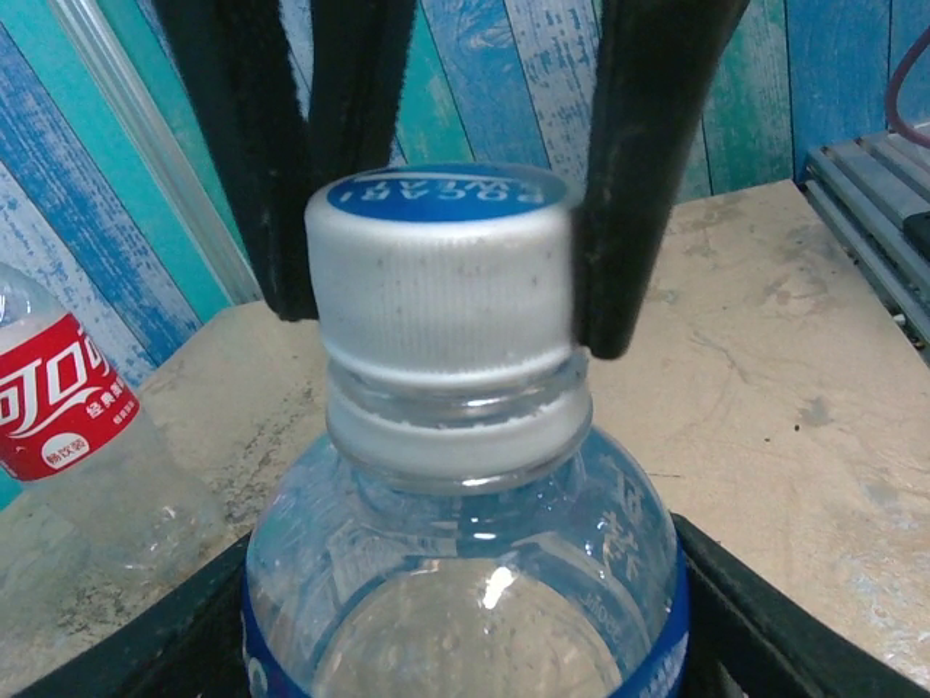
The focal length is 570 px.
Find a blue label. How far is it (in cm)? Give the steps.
Location: (433, 192)
Edge pixels: (327, 198), (567, 188)
Span in the image = √((567 − 327)² + (198 − 188)²) = 240 px
True span ≈ 2.4 cm
Distance = focal length × true span ÷ span in the image = 570 × 2.4 ÷ 240 = 5.7 cm
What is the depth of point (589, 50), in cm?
56.3
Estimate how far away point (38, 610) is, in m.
0.370
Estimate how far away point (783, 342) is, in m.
0.346
